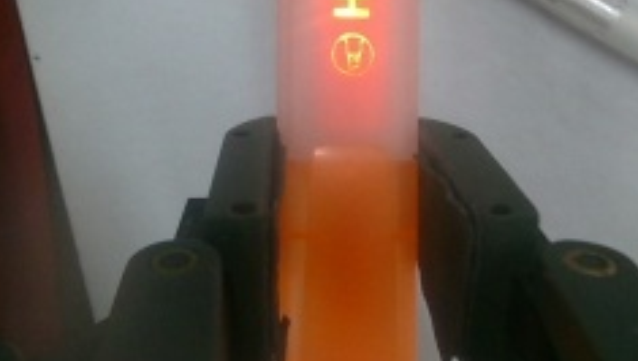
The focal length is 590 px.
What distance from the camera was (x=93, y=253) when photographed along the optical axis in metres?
0.175

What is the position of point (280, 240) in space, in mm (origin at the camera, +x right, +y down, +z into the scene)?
(-5, 8, 80)

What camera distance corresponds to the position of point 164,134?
0.174 m

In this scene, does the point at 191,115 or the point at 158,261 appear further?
the point at 191,115

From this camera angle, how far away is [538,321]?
67 mm

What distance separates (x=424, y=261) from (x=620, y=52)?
0.108 meters

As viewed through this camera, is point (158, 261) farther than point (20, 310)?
No

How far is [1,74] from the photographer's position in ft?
0.884

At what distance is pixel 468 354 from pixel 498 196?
2.0 centimetres

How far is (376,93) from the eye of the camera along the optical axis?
0.259 ft

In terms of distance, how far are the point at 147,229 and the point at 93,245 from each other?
0.018m

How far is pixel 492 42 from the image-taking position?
0.530 feet

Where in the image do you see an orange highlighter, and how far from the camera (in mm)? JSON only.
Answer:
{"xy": [348, 9], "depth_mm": 78}

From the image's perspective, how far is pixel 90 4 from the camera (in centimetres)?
18.0

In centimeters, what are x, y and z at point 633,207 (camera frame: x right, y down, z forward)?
(8.0, 0.7, 15.4)

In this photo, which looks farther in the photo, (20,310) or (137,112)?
(20,310)

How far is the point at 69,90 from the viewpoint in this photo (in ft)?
0.588

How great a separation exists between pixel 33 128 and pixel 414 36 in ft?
0.777
